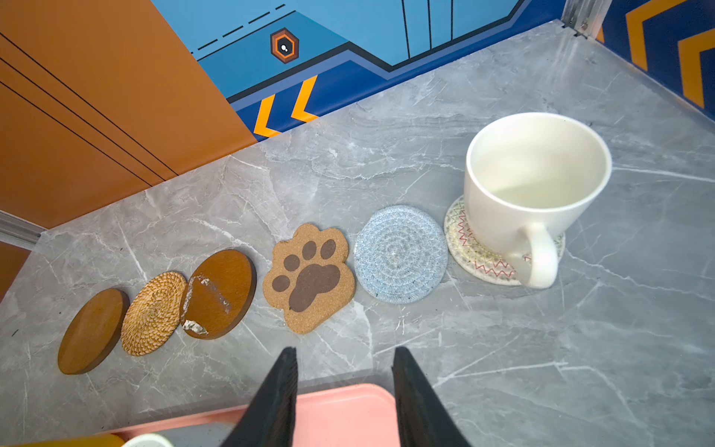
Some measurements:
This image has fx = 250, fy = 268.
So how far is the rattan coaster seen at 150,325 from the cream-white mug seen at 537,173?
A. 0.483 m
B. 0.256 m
A
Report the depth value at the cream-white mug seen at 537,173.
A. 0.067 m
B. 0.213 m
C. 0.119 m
B
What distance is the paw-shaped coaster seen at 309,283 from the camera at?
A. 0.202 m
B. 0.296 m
B
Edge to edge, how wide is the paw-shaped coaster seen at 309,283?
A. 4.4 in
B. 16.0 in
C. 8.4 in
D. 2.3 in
A
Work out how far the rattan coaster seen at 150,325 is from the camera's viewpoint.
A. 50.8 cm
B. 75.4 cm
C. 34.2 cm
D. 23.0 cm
C
